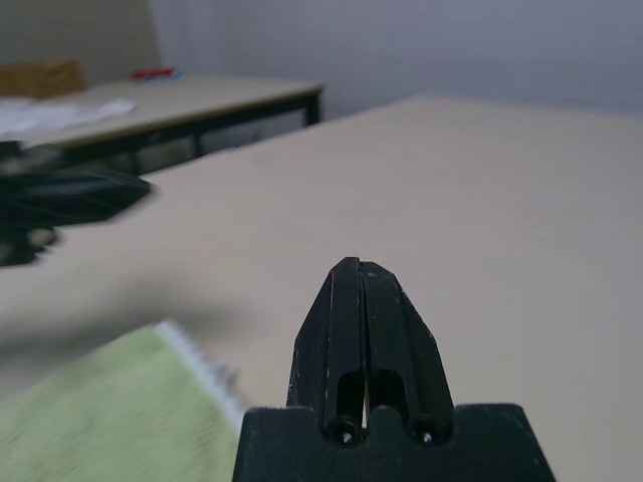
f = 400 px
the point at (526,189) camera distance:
44.0 cm
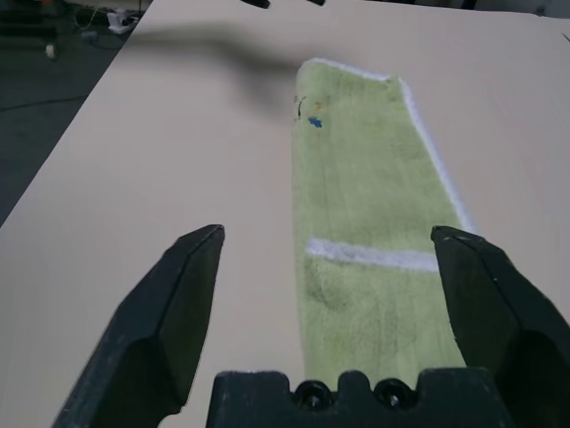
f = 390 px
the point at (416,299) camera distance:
21.5 cm
